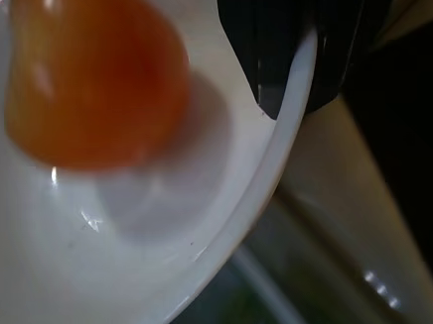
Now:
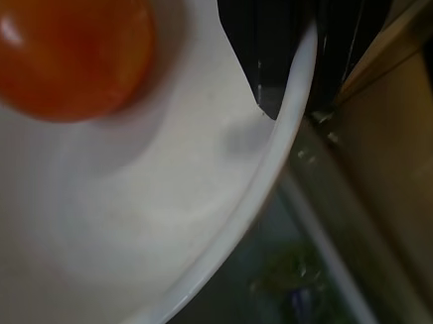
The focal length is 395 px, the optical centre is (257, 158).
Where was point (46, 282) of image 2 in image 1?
out of view
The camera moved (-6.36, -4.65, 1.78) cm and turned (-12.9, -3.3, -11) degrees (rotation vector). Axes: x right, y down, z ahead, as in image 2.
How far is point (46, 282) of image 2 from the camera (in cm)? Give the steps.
Same point in image 1: out of view, so can't triangulate
Depth: about 13.1 cm
